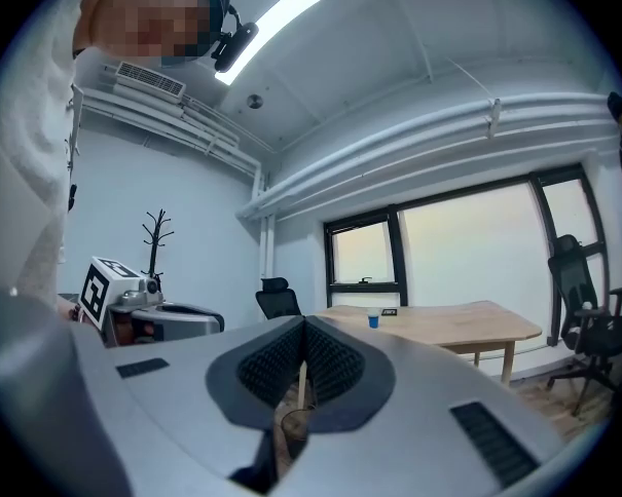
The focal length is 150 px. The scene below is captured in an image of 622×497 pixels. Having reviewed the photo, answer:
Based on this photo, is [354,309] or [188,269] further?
[188,269]

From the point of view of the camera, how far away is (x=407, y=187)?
1.289 meters

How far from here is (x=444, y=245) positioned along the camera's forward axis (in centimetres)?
129.6

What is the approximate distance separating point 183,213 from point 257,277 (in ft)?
4.903

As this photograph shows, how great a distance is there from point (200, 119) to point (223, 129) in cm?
35.2

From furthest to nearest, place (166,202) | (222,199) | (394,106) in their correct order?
(222,199)
(166,202)
(394,106)

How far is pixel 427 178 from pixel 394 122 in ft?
2.541

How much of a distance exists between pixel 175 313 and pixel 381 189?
5.709ft

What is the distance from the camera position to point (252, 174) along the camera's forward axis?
89.12 inches

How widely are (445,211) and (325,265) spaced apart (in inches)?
62.15

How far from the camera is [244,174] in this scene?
97.23 inches

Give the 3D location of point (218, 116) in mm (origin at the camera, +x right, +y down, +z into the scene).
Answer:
(-1290, -1819, 1489)

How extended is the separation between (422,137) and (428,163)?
0.367 meters

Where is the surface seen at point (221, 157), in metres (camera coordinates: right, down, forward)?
(-1.319, -1.322, 1.836)

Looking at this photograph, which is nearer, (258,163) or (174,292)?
(174,292)

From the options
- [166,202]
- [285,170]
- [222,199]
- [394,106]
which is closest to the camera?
[394,106]

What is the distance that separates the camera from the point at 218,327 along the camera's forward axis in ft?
0.508

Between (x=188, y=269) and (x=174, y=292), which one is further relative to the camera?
(x=188, y=269)

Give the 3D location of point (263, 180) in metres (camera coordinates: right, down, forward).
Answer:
(-0.819, -1.179, 2.437)

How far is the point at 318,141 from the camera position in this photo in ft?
6.529

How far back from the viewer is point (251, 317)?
2.296 meters

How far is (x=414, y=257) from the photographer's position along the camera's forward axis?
58.60 inches

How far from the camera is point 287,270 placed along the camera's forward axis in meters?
2.196
